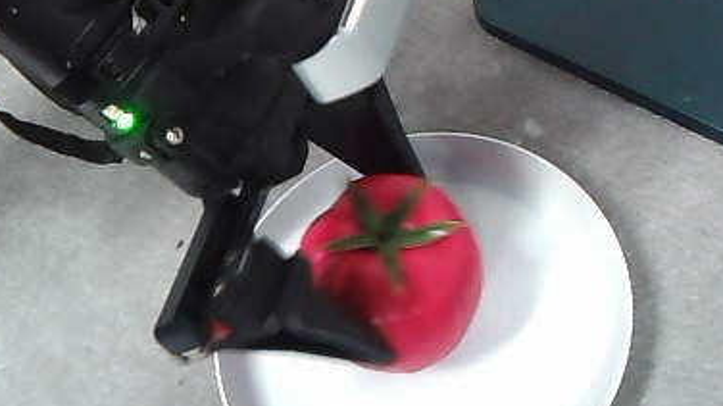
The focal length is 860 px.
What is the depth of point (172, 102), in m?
0.265
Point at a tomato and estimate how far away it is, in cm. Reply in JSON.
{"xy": [393, 253], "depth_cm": 32.9}
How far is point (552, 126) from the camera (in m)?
0.414
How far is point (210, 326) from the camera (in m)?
0.286
